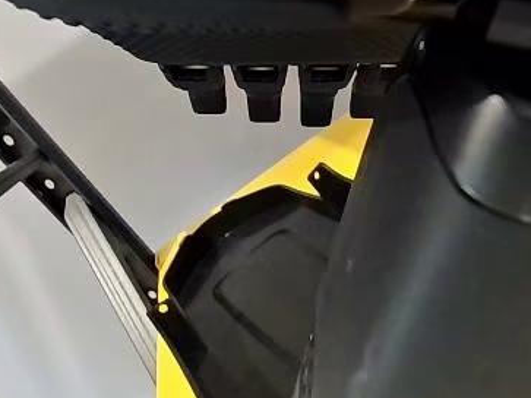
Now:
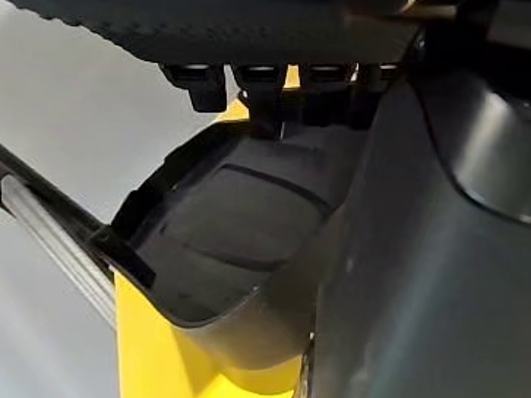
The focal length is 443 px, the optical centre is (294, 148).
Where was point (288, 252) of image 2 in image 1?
out of view
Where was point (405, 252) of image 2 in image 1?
on the gripper
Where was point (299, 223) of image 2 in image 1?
hidden
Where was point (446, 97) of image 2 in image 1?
on the gripper
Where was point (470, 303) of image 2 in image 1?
on the gripper
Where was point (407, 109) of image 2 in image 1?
on the gripper
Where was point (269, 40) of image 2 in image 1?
on the gripper
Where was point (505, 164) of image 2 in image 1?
on the gripper
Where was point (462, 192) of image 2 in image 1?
on the gripper
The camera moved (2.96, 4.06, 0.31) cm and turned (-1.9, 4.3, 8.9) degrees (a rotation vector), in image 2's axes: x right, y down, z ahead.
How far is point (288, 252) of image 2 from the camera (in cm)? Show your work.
Match in image 1: out of view, so can't triangulate
Depth by eye ~ 16.2 cm
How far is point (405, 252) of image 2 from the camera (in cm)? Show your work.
Match in image 1: it moves with the camera, so can't triangulate
Depth by eye ~ 6.1 cm
